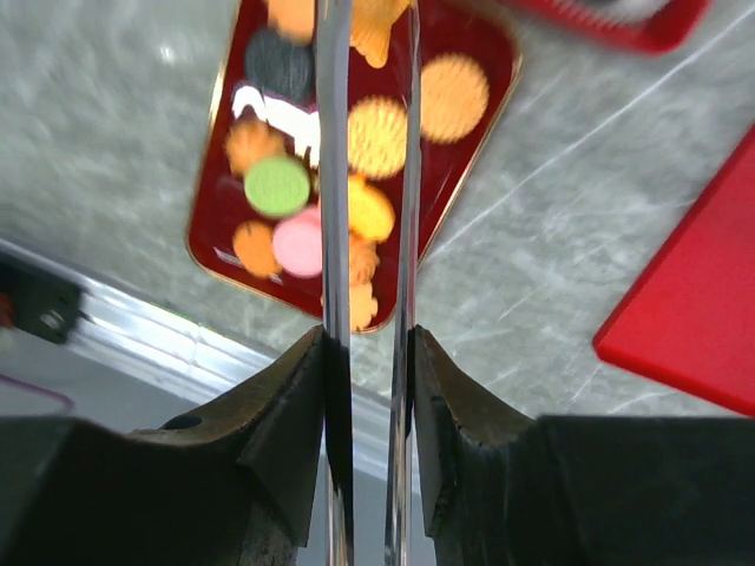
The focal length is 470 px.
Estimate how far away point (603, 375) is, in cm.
38.6
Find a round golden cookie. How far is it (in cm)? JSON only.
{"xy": [454, 83], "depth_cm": 27.9}
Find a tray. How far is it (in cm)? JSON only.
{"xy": [480, 34], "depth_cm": 27.3}
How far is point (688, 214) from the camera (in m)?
0.314
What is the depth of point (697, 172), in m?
0.302
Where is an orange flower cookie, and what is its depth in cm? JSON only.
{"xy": [250, 142], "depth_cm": 31.3}
